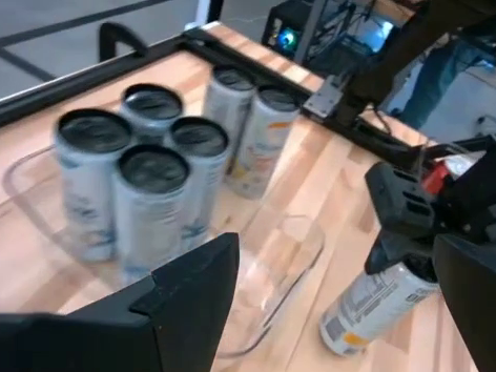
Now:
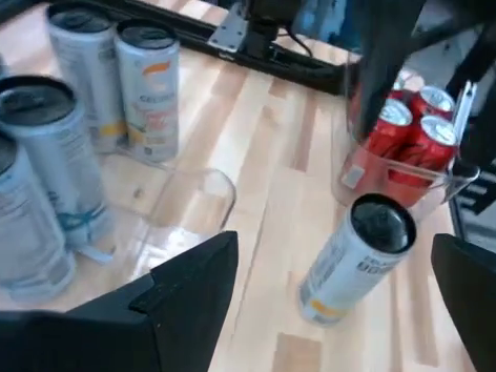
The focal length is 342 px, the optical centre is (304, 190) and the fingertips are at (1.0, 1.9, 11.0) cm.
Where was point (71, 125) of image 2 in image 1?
[221, 160]
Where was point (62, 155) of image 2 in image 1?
[206, 181]
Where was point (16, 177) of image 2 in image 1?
[183, 193]
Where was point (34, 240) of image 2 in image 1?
[168, 241]
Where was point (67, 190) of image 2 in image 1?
[196, 208]
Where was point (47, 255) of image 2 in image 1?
[168, 256]
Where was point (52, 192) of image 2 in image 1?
[188, 208]
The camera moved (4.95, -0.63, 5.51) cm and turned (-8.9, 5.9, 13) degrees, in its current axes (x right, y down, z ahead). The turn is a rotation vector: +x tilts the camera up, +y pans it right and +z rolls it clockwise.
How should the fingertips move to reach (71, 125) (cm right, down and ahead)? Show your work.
Match in image 1: (221, 160)
Lens distortion: small
Without the rotation = (221, 160) rotated by (8.9, -5.9, -13) degrees = (169, 129)
Shift in x = 169 − 71 = 98 px
Pixels from centre = 169 − 304 = -135 px
Depth = (focal length × move right − pixels from centre × move ahead) / shift = (342 × 4.95 − (-135) × 5.51) / 98 = (1692.9 − (-743.85)) / 98 = 2436.75 / 98 = 24.9 cm
Right of the camera ≈ -17.2 cm
Down from the camera ≈ -4.8 cm
From the fingertips = (right, down, depth) − fingertips = (-17.2, -4.8, 24.9) − (1.0, 1.9, 11.0) = (-18.2, -6.7, 13.9) cm
Would the fingertips close on that exact spot? no
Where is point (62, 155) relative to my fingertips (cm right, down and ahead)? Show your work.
Match in image 1: (206, 181)
Lens distortion: small
Without the rotation = (206, 181) rotated by (8.9, -5.9, -13) degrees = (160, 154)
Shift in x = 160 − 62 = 98 px
Pixels from centre = 160 − 304 = -144 px
Depth = (focal length × move right − pixels from centre × move ahead) / shift = (342 × 4.95 − (-144) × 5.51) / 98 = (1692.9 − (-793.44)) / 98 = 2486.34 / 98 = 25.4 cm
Right of the camera ≈ -18.3 cm
Down from the camera ≈ -2.7 cm
From the fingertips = (right, down, depth) − fingertips = (-18.3, -2.7, 25.4) − (1.0, 1.9, 11.0) = (-19.3, -4.6, 14.4) cm
Would the fingertips close on that exact spot? no
